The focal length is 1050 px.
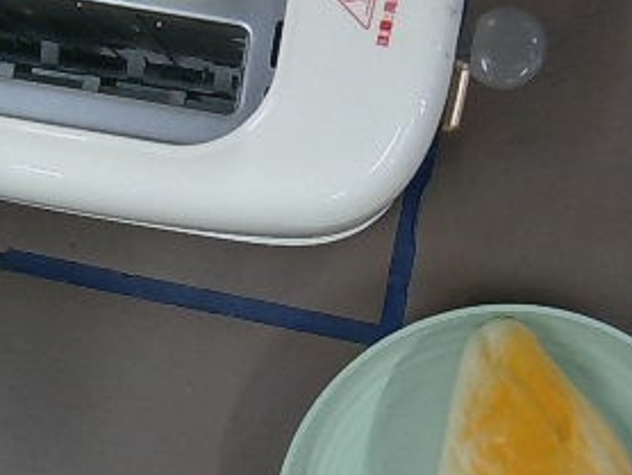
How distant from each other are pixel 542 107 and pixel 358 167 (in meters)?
0.180

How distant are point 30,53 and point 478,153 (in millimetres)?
199

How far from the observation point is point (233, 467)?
46.6 centimetres

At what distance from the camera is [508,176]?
46.5cm

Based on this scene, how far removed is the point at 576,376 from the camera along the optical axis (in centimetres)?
45.5

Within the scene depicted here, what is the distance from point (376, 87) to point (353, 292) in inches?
6.72

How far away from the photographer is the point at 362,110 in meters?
0.309

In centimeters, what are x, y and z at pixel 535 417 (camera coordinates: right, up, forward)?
(8.8, -7.2, 42.2)

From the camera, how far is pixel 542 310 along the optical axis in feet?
1.442

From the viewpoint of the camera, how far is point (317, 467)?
17.88 inches

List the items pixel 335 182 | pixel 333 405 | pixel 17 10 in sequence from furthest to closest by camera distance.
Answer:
pixel 333 405, pixel 17 10, pixel 335 182

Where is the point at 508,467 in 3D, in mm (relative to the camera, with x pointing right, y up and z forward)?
(77, -92, 418)

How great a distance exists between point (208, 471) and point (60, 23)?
0.712ft

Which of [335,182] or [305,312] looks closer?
[335,182]

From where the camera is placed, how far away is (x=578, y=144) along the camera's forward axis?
465 mm

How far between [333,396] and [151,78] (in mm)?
158

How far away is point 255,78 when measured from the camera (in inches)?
12.34

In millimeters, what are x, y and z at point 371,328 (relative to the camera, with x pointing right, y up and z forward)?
(25, -40, 465)

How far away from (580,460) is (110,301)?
8.38 inches

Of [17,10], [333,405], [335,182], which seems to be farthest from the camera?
[333,405]

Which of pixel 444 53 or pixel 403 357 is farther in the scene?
pixel 403 357

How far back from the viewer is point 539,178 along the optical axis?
46.5 cm

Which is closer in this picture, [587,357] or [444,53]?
[444,53]
